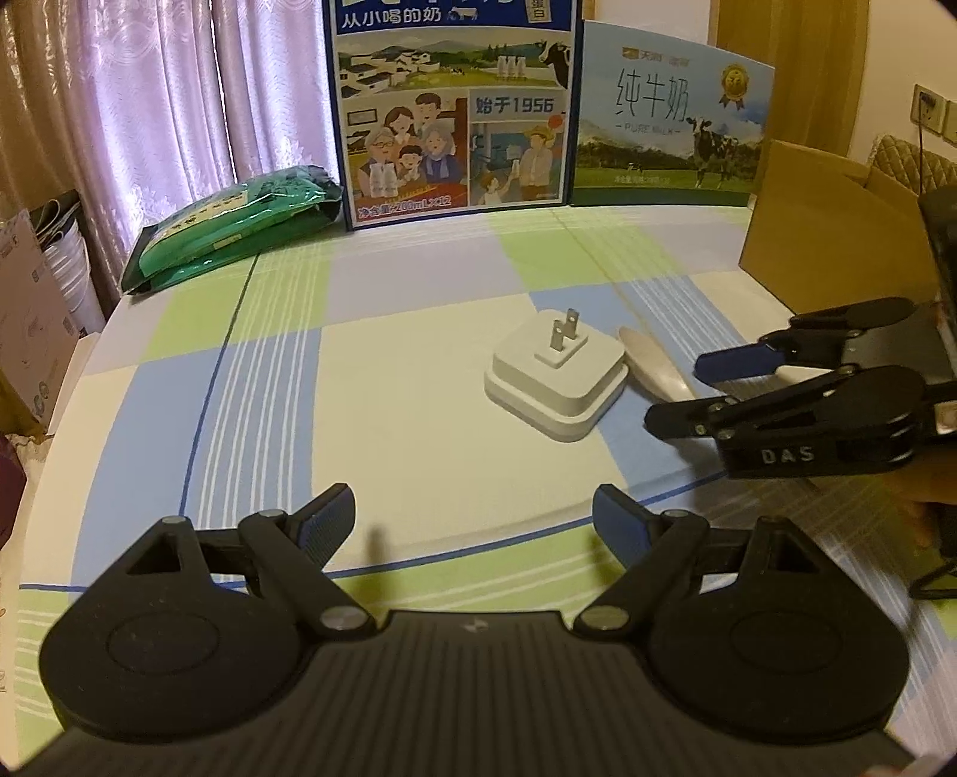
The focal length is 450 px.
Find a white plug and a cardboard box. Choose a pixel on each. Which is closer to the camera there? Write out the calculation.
White plug: at (556, 370), depth: about 21.7 cm
Cardboard box: at (835, 233), depth: about 24.0 cm
Compare the depths: 21.7 < 24.0
Closer to the camera: white plug
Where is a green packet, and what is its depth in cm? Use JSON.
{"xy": [284, 206], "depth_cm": 34.6}
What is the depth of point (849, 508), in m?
0.179
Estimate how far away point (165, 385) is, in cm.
24.5
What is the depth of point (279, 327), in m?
0.288
